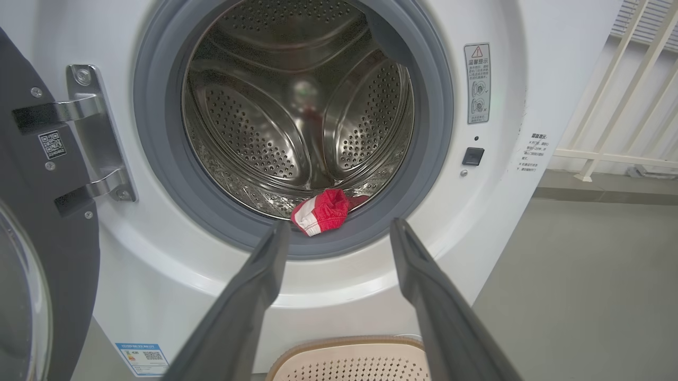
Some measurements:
Along the optical axis, what's the offset from the spot at column 142, row 23 to the spot at column 606, row 66? 90 centimetres.
Please tell me the depth of the spot at column 318, row 349 as seen from the camera. 43 centimetres.
Determine the distance from the spot at column 550, row 212 to the spot at column 185, row 214. 156 centimetres.
What distance separates the spot at column 594, row 287 from the spot at column 318, row 349? 96 centimetres.
How far are the spot at column 142, row 23 and the spot at column 606, row 66 from each other? 175 centimetres.
